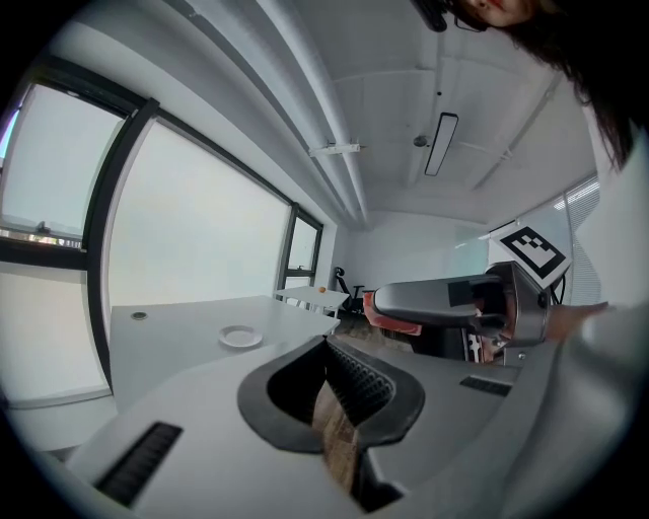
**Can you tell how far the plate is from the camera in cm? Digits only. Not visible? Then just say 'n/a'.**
49

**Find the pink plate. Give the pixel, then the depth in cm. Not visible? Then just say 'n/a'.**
n/a

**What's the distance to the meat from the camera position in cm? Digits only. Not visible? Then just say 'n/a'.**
n/a

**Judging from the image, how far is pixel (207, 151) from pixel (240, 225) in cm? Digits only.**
64

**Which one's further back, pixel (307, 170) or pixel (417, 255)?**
pixel (417, 255)

